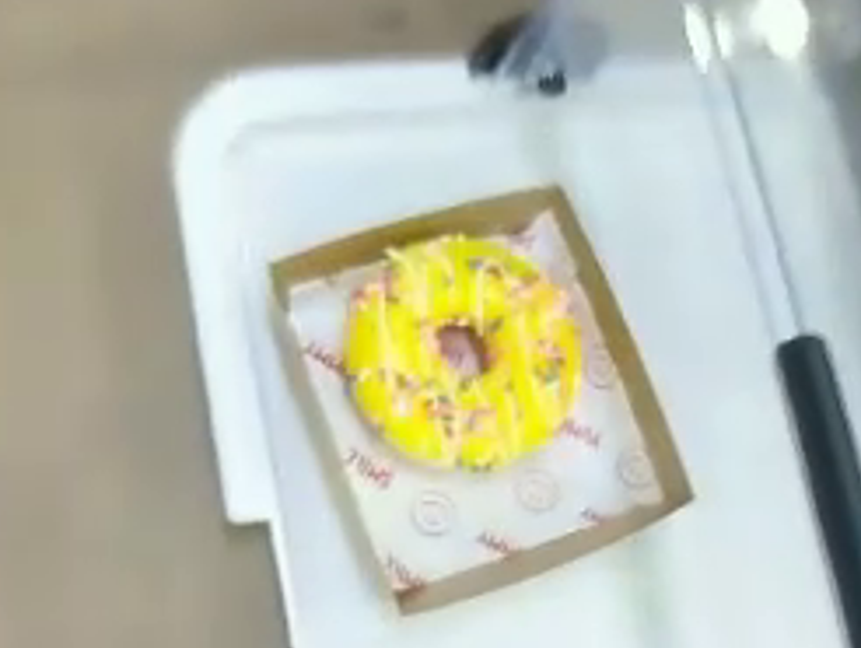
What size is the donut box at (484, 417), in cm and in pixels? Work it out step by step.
True size: about 14.7 cm
Opposite edges: (408, 218), (543, 571)
Apparent size = sqrt((543 - 408)^2 + (571 - 218)^2) = 378 px
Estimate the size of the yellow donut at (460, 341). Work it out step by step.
True size: about 9.1 cm
Opposite edges: (463, 236), (463, 467)
Apparent size = 467 - 236 = 231 px
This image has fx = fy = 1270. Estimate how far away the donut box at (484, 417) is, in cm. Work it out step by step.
Distance = focal length * true size / apparent size = 1270 * 14.7 / 378 = 49.4 cm
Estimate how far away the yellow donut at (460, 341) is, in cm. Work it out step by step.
Distance = focal length * true size / apparent size = 1270 * 9.1 / 231 = 50.0 cm
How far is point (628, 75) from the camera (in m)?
0.540
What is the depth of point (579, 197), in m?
0.539
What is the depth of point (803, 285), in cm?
35.2
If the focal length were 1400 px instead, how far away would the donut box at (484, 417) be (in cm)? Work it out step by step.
Distance = focal length * true size / apparent size = 1400 * 14.7 / 378 = 54.4 cm
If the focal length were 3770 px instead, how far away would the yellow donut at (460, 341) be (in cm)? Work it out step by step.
Distance = focal length * true size / apparent size = 3770 * 9.1 / 231 = 148.5 cm
